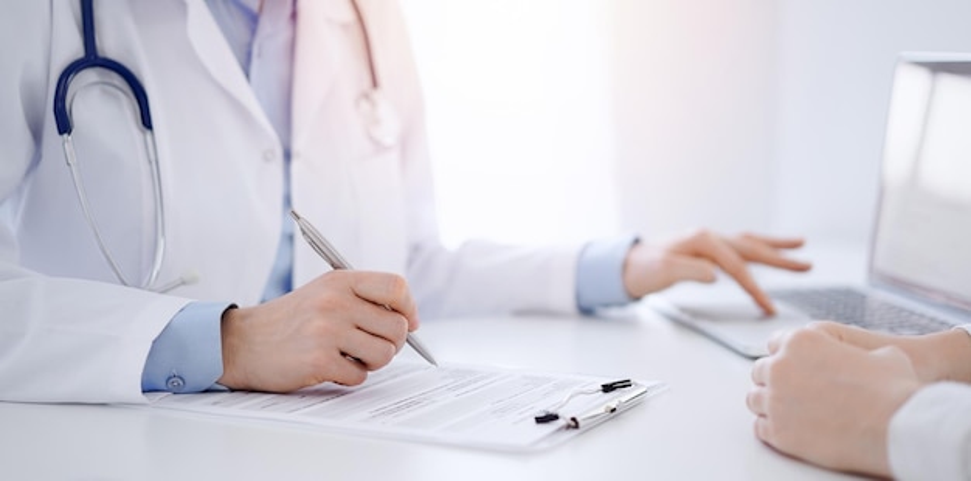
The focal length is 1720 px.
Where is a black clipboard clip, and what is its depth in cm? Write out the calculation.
Location: (597, 411)
Edges: (535, 421), (646, 388)
Size in pixels = √((646 − 535)² + (421 − 388)²) = 116 px
Actual size ≈ 6.0 cm
Distance from the camera = focal length × actual size ÷ size in pixels = 1720 × 6.0 ÷ 116 = 89.0 cm
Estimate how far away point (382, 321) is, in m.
0.985
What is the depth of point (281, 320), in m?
0.988
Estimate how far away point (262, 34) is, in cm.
124.2
